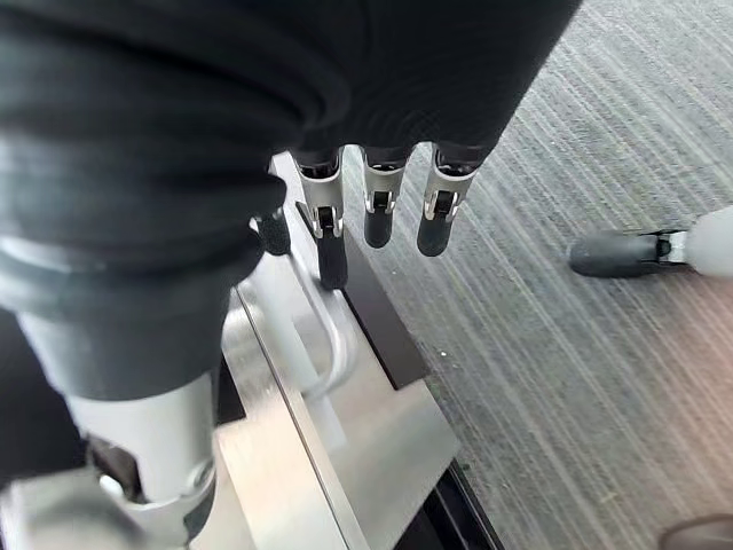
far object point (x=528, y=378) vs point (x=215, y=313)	point (x=528, y=378)
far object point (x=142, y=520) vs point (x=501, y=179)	point (x=501, y=179)
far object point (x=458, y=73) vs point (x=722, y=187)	point (x=722, y=187)
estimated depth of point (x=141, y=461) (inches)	3
